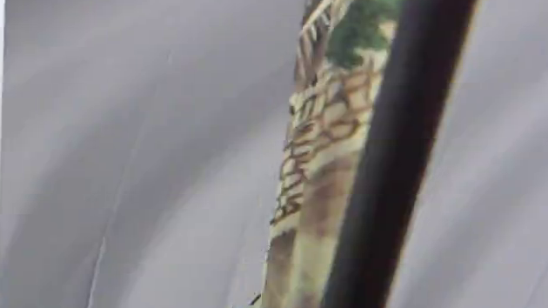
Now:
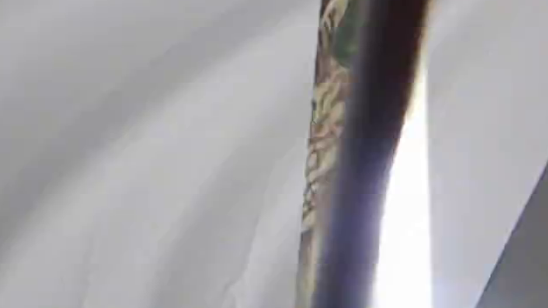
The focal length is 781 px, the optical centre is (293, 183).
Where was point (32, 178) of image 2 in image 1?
[201, 132]
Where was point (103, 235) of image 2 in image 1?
[262, 196]
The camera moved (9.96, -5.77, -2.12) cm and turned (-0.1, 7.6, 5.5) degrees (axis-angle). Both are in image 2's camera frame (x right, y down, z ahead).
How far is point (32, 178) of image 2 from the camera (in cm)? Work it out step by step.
In image 1: (201, 132)
Lens distortion: small
Corrected for the turn = (201, 132) rotated by (0.1, -7.6, -5.5) degrees = (89, 144)
Parallax in x = 89 - 32 = 57 px
Pixels from centre = 89 - 293 = -204 px
Depth = (focal length · move right - pixels from centre · move ahead) / parallax = (781 · 9.96 - (-204) · (-2.12)) / 57 = (7778.76 - 432.48) / 57 = 7346.28 / 57 = 128.9 cm
